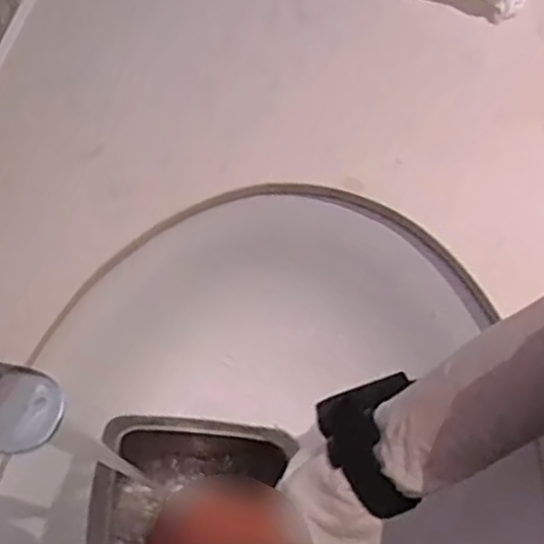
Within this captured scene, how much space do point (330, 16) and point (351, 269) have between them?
9.44 inches

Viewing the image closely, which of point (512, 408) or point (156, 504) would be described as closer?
point (512, 408)

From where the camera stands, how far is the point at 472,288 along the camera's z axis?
20.84 inches

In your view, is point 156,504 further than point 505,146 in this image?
No

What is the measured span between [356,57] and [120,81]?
0.215 m

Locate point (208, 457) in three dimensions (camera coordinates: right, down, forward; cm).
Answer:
(-5.0, 14.7, 55.1)

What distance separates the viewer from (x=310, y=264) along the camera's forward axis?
0.575m

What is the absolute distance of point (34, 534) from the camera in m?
0.532

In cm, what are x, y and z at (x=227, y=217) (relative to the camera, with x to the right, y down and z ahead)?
(-3.5, -4.5, 55.9)

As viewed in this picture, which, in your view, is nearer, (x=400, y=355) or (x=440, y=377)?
(x=440, y=377)

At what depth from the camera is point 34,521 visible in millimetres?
534

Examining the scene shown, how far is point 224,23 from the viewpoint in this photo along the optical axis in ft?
2.068

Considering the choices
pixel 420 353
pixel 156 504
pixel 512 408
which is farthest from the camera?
pixel 420 353

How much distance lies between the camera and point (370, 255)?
1.842 feet

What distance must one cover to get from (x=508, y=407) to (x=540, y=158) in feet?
1.089

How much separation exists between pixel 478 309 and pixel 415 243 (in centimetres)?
7.3

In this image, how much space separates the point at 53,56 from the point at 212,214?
0.673 feet

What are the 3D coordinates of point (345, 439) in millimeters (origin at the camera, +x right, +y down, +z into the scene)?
(45, 101, 415)

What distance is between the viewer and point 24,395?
32.4 centimetres

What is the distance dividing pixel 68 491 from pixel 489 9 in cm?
56.1

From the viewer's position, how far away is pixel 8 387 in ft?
1.065

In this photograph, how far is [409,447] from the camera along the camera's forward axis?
39.2cm

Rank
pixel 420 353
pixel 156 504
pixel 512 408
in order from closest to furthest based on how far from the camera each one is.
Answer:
pixel 512 408 < pixel 156 504 < pixel 420 353
